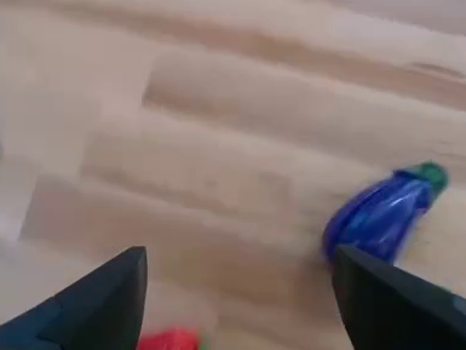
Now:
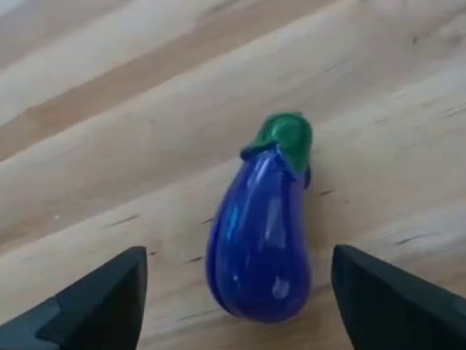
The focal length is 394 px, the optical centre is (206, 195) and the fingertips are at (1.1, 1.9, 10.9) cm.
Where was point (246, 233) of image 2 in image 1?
[368, 228]
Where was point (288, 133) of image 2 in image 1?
[434, 179]
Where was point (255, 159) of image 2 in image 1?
[408, 182]
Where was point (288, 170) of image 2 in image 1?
[424, 201]
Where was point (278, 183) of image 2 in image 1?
[409, 208]
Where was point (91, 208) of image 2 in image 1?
[262, 132]
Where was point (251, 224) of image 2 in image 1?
[374, 226]
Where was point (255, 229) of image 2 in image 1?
[375, 230]
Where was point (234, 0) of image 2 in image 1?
[439, 69]
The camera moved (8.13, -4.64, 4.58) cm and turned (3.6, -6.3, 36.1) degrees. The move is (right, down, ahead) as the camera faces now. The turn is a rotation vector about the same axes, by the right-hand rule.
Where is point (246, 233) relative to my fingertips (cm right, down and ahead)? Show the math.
Match in image 1: (368, 228)
Lens distortion: small
Without the rotation = (368, 228) rotated by (-3.6, 6.3, -36.1) degrees = (414, 133)
Disparity in x = 414 − 246 = 168 px
Pixels from centre = 414 − 206 = 208 px
Depth = (focal length × move right − pixels from centre × move ahead) ÷ disparity = (394 × 8.13 − 208 × 4.58) ÷ 168 = (3203.22 − 952.64) ÷ 168 = 2250.58 ÷ 168 = 13.4 cm
Right of the camera = (x − centre x) × depth ÷ focal length = (246 − 206) × 13.4 ÷ 394 = 1.4 cm
Down from the camera = (y − centre y) × depth ÷ focal length = (233 − 195) × 13.4 ÷ 394 = 1.3 cm
From the fingertips = (right, down, depth) − fingertips = (1.4, 1.3, 13.4) − (1.1, 1.9, 10.9) = (0.3, -0.6, 2.5) cm
If I closed now, would that point be between the fingertips? no
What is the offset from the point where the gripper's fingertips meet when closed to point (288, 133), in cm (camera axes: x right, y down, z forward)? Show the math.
Match in image 1: (434, 179)
Lens distortion: small
Without the rotation = (434, 179) rotated by (-3.6, 6.3, -36.1) degrees = (440, 50)
Disparity in x = 440 − 288 = 152 px
Pixels from centre = 440 − 206 = 234 px
Depth = (focal length × move right − pixels from centre × move ahead) ÷ disparity = (394 × 8.13 − 234 × 4.58) ÷ 152 = (3203.22 − 1071.72) ÷ 152 = 2131.5 ÷ 152 = 14.0 cm
Right of the camera = (x − centre x) × depth ÷ focal length = (288 − 206) × 14.0 ÷ 394 = 2.9 cm
Down from the camera = (y − centre y) × depth ÷ focal length = (133 − 195) × 14.0 ÷ 394 = -2.2 cm
From the fingertips = (right, down, depth) − fingertips = (2.9, -2.2, 14.0) − (1.1, 1.9, 10.9) = (1.8, -4.1, 3.1) cm
If I closed now, would that point be between the fingertips? no
